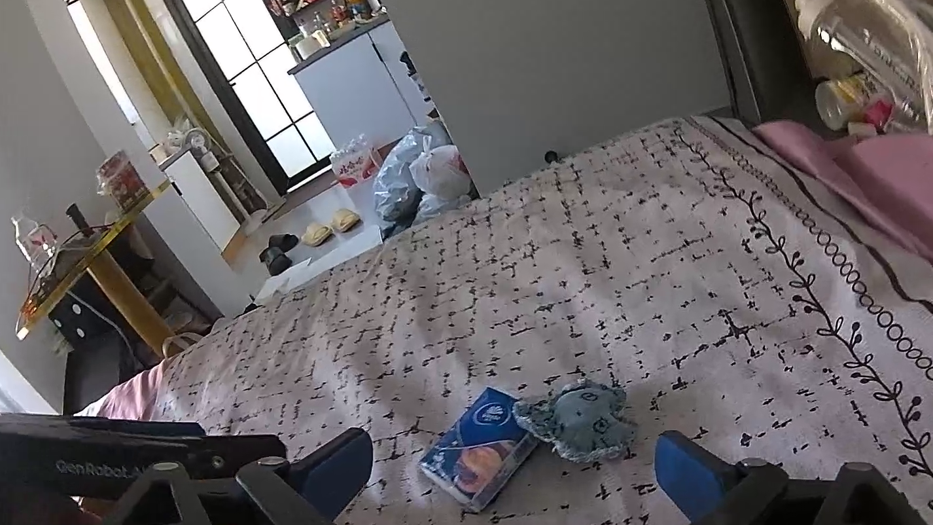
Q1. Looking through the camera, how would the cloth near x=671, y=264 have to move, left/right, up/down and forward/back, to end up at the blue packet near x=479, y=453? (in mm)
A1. 140 left; 120 down; 73 back

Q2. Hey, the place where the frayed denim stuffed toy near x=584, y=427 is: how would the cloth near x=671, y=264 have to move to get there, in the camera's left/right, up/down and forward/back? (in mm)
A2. 80 left; 102 down; 87 back

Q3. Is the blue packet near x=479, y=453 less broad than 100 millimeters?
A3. Yes

